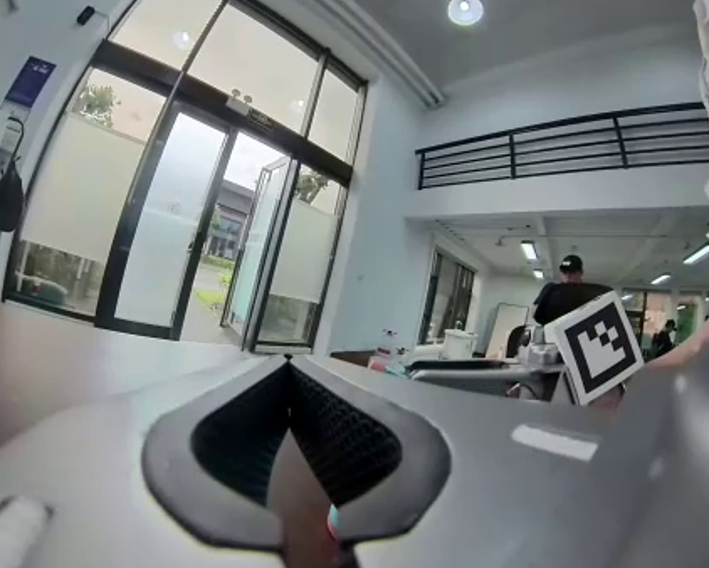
Input: In this picture, how far from the camera is the surface at (99, 79)?
Options: 1.1 m | 1.8 m
Output: 1.1 m
Input: How far into the scene is the surface at (434, 281), counting from the camera?
Options: 2.6 m | 5.5 m
Output: 5.5 m
Input: How far away from the viewer does the surface at (461, 222) sit?
Options: 4.4 m | 1.9 m | 2.9 m | 6.7 m
Output: 4.4 m
Input: Need to know the nearer one: the surface at (365, 54) or the surface at (94, 291).
Options: the surface at (365, 54) | the surface at (94, 291)
Output: the surface at (94, 291)
Input: am i right that the surface at (372, 262) is further from camera than the surface at (242, 121)
Options: No | Yes
Output: Yes
